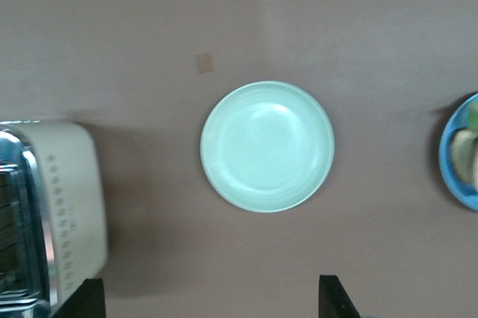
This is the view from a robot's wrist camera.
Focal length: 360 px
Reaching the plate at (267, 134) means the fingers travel 5.8 cm to the right, 4.9 cm up and 40.4 cm forward.
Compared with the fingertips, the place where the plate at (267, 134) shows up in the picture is higher.
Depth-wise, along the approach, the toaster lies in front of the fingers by 23.0 cm.
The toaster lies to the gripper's left.
